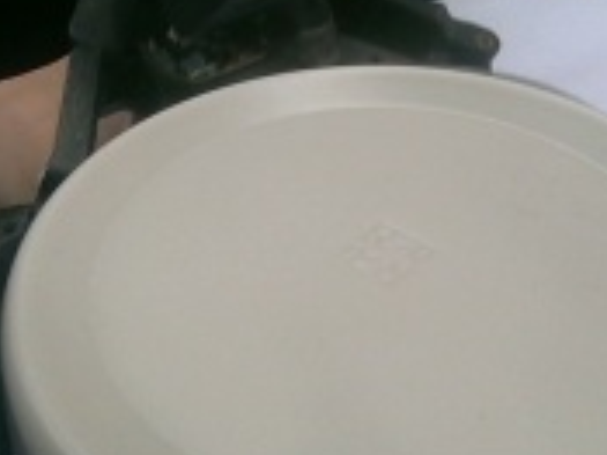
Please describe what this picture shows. The picture shows a close view of a smooth, round, off-white object with a faint diamond-shaped mark on its surface, with dark mechanical parts behind it and a pale area at the upper right.
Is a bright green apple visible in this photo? No, there is no bright green apple visible in this photo.
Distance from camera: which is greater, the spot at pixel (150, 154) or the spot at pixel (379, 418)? The farther one is the spot at pixel (150, 154).
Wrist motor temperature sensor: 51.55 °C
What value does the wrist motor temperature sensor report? The wrist motor temperature sensor reports 51.55 °C.
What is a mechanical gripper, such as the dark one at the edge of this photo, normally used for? It is normally used for grasping and holding objects.
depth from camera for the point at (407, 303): Close to 0.072 m.
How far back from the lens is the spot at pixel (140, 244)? I'd say 0.078 m.
